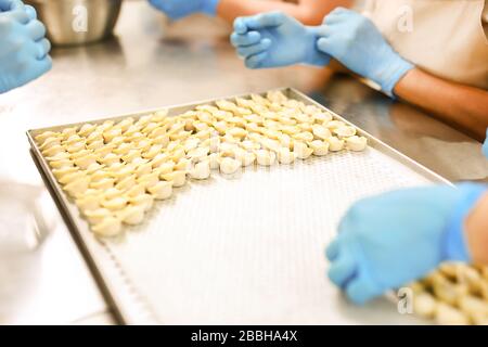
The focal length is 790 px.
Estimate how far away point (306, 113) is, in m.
1.101
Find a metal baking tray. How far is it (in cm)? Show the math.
Pixel: (242, 241)
Edges: (89, 264), (447, 182)
Apparent size = √((447 - 89)² + (264 - 182)²) = 367 px
Physical size ≈ 39.3 cm
Depth = focal length × physical size / apparent size = 790 × 39.3 / 367 = 84.6 cm
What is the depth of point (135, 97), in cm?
117.6
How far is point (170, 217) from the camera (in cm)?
89.8
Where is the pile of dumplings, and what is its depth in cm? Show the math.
Pixel: (181, 153)
Edges: (54, 176), (350, 127)
Apparent size = √((350 - 54)² + (176 - 127)²) = 300 px
Physical size ≈ 38.2 cm
Depth = focal length × physical size / apparent size = 790 × 38.2 / 300 = 100.6 cm
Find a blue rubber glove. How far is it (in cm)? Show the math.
Pixel: (275, 41)
Edges: (232, 34), (330, 58)
Apparent size = √((330 - 232)² + (58 - 34)²) = 101 px
Physical size ≈ 15.2 cm
Depth = focal length × physical size / apparent size = 790 × 15.2 / 101 = 118.9 cm
